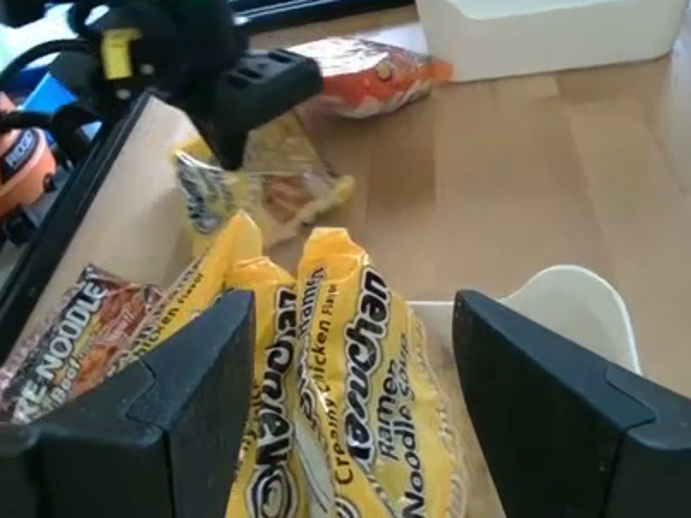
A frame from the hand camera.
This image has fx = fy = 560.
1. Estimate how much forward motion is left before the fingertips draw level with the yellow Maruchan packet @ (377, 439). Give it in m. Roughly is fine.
0.05
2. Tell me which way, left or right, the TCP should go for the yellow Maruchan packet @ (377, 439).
right
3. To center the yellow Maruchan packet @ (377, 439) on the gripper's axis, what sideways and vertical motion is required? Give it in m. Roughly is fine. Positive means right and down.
[0.01, 0.07]
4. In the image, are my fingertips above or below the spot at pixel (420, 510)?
above
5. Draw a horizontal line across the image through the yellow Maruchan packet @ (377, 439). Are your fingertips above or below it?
above
